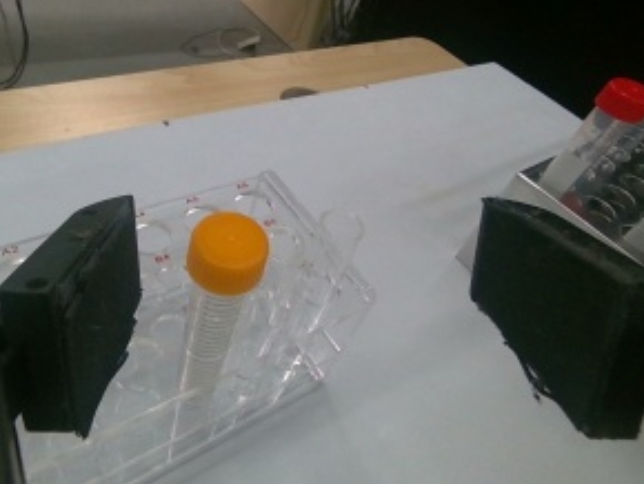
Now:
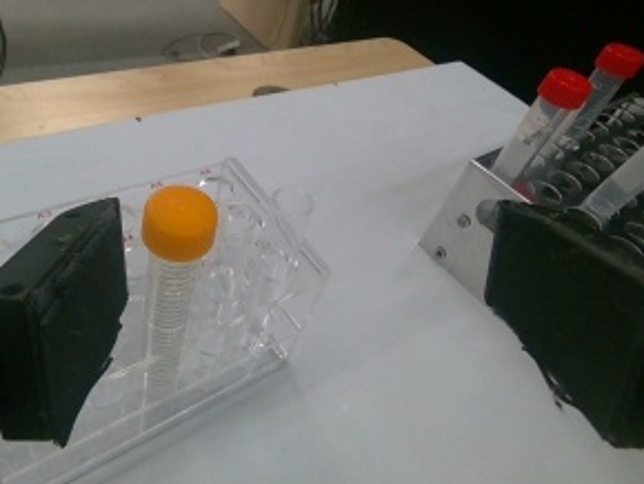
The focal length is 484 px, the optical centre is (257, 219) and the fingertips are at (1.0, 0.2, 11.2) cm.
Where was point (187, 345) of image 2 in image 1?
[225, 372]
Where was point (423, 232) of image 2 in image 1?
[460, 244]
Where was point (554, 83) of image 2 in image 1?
[614, 94]
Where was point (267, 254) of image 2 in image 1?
[309, 275]
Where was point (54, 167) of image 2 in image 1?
[82, 174]
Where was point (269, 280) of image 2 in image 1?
[311, 304]
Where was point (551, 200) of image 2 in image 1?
[599, 215]
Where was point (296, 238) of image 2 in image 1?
[341, 261]
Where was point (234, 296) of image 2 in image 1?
[274, 320]
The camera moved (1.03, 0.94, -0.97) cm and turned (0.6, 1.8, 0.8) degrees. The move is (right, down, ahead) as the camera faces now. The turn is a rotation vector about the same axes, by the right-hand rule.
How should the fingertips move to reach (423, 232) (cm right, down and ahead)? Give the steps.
Match in image 1: (460, 244)
Lens distortion: small
With the camera's turn undone = (460, 244) rotated by (-0.6, -1.8, -0.8) degrees = (443, 246)
Disparity in x = 443 - 423 = 20 px
Pixels from centre = 443 - 257 = 186 px
Depth = (focal length * move right - pixels from centre * move ahead) / disparity = (484 * 1.03 - 186 * (-0.97)) / 20 = (498.52 - (-180.42)) / 20 = 678.94 / 20 = 33.9 cm
Right of the camera = (x - centre x) * depth / focal length = (423 - 257) * 33.9 / 484 = 11.6 cm
Down from the camera = (y - centre y) * depth / focal length = (232 - 219) * 33.9 / 484 = 0.9 cm
Offset = (right, down, depth) - fingertips = (11.6, 0.9, 33.9) - (1.0, 0.2, 11.2) = (10.6, 0.7, 22.7) cm
Would closing now pinch that exact spot? no
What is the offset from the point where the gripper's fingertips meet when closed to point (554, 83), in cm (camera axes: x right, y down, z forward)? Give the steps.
Match in image 1: (614, 94)
Lens distortion: small
With the camera's turn undone = (614, 94) rotated by (-0.6, -1.8, -0.8) degrees = (588, 97)
Disparity in x = 588 - 554 = 34 px
Pixels from centre = 588 - 257 = 331 px
Depth = (focal length * move right - pixels from centre * move ahead) / disparity = (484 * 1.03 - 331 * (-0.97)) / 34 = (498.52 - (-321.07)) / 34 = 819.59 / 34 = 24.1 cm
Right of the camera ~ 14.9 cm
Down from the camera ~ -6.9 cm
Offset = (right, down, depth) - fingertips = (14.9, -6.9, 24.1) - (1.0, 0.2, 11.2) = (13.9, -7.1, 12.9) cm
Would closing now pinch that exact spot? no
